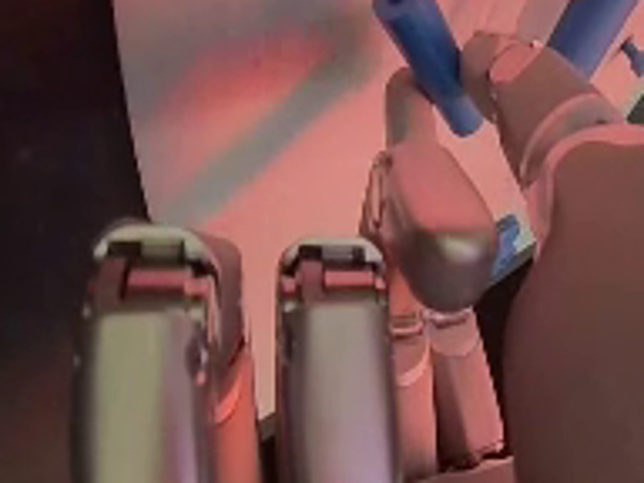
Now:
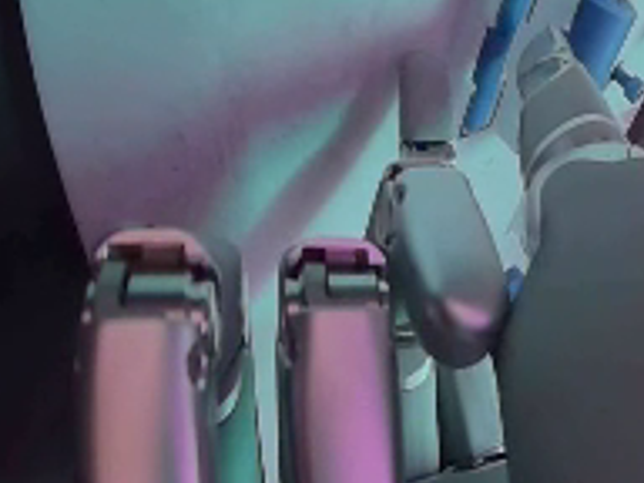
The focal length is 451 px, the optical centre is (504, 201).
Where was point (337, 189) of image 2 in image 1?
[352, 104]
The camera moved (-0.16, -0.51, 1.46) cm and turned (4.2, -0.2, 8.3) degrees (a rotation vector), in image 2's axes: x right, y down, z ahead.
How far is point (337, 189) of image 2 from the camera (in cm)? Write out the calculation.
In image 1: (352, 104)
Lens distortion: too large to triangulate
Depth by eye ≈ 13.9 cm
